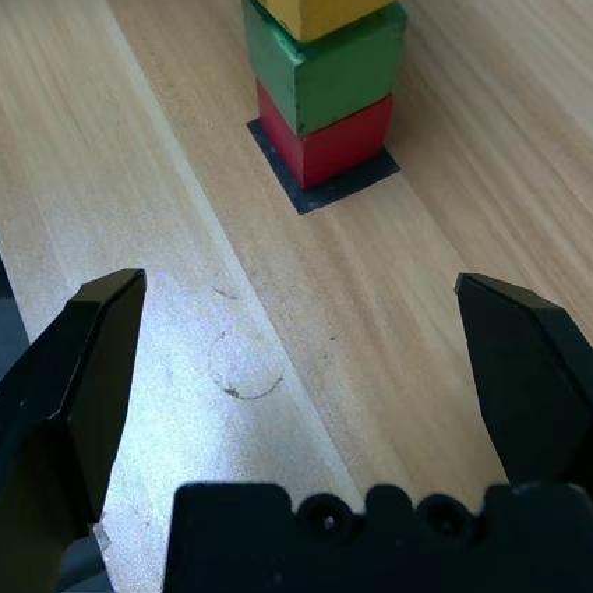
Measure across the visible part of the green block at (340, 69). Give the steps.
Physical size ≈ 5.3 cm
Endpoints: (253, 66), (397, 71)
Size in pixels = √((397 − 253)² + (71 − 66)²) = 144 px
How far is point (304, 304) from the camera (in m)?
0.221
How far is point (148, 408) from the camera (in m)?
0.210
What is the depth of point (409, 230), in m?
0.230
